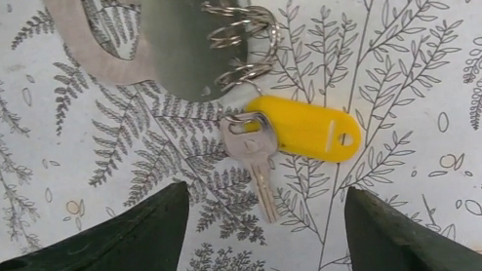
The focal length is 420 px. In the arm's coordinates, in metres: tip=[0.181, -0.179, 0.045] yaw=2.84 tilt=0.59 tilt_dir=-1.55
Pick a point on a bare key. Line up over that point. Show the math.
Bare key: pixel (251, 146)
Going straight down, the gripper lands at: (281, 165)
Gap right in the picture ≈ -0.012 m
Gap up in the picture ≈ 0.008 m
Picture right, in the arm's axes = (cos(yaw), sin(yaw)) = (cos(2.84), sin(2.84)) = (-0.955, 0.297)
Picture up, in the arm's axes = (-sin(yaw), cos(yaw)) = (-0.297, -0.955)
Move = gap right · picture right + gap up · picture up = -0.012 · (-0.955, 0.297) + 0.008 · (-0.297, -0.955) = (0.009, -0.011) m
Target = tip + move = (0.181, -0.179) + (0.009, -0.011) = (0.190, -0.190) m
Distance to move = √(0.009² + (-0.011)²) = 0.014 m
Lined up already (within 0.02 m)? 0.014 < 0.02, so yes
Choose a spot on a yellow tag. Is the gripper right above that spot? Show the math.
Yellow tag: pixel (317, 130)
Going straight down, the gripper lands at: (281, 165)
Gap right in the picture ≈ 0.016 m
Gap up in the picture ≈ 0.019 m
Picture right, in the arm's axes = (cos(yaw), sin(yaw)) = (cos(2.84), sin(2.84)) = (-0.955, 0.297)
Picture up, in the arm's axes = (-sin(yaw), cos(yaw)) = (-0.297, -0.955)
Move = gap right · picture right + gap up · picture up = 0.016 · (-0.955, 0.297) + 0.019 · (-0.297, -0.955) = (-0.021, -0.013) m
Target = tip + move = (0.181, -0.179) + (-0.021, -0.013) = (0.160, -0.192) m
Distance to move = √((-0.021)² + (-0.013)²) = 0.025 m
Lined up (within 0.02 m)? 0.025 ≥ 0.02, so no
